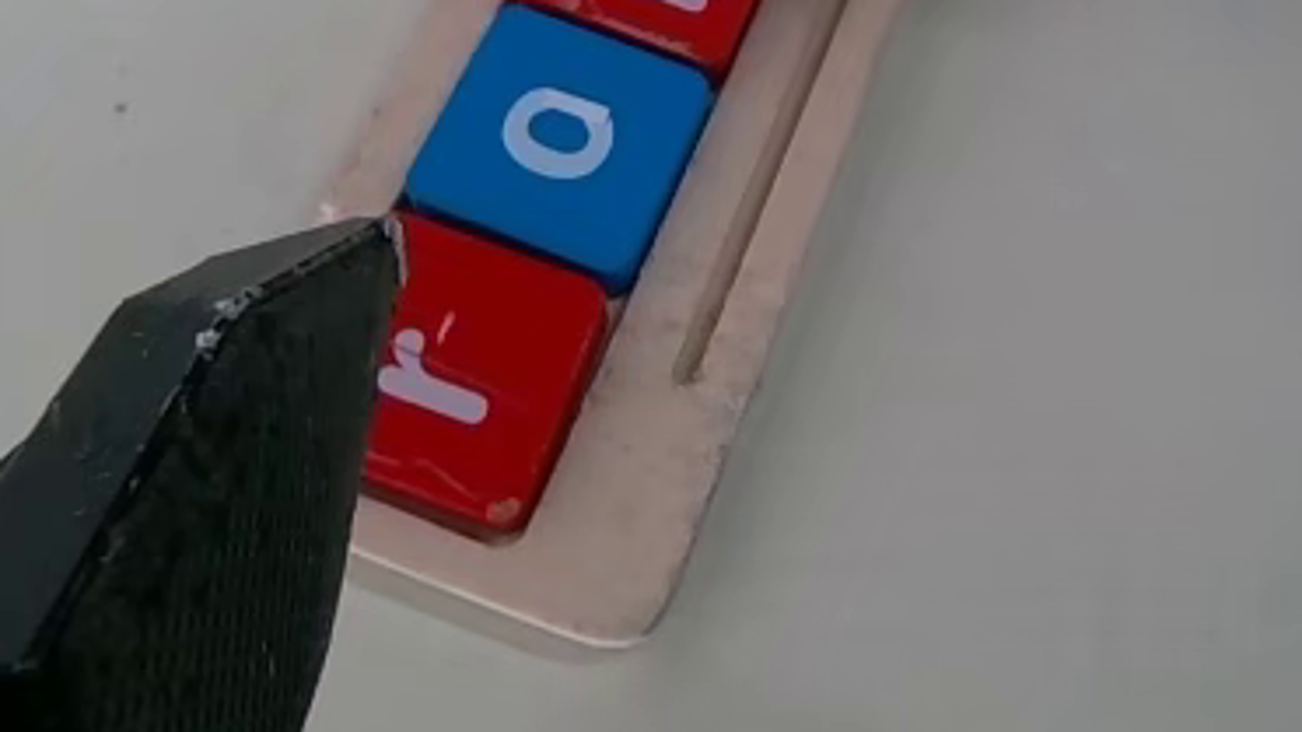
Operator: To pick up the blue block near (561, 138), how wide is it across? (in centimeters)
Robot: That'd be about 3.1 centimeters.
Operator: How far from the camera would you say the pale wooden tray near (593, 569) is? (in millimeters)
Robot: The camera is 161 millimeters from the pale wooden tray near (593, 569).
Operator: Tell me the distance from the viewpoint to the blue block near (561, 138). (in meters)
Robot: Roughly 0.180 meters.
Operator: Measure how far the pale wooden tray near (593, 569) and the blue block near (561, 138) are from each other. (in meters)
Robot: I'd say 0.054 meters.
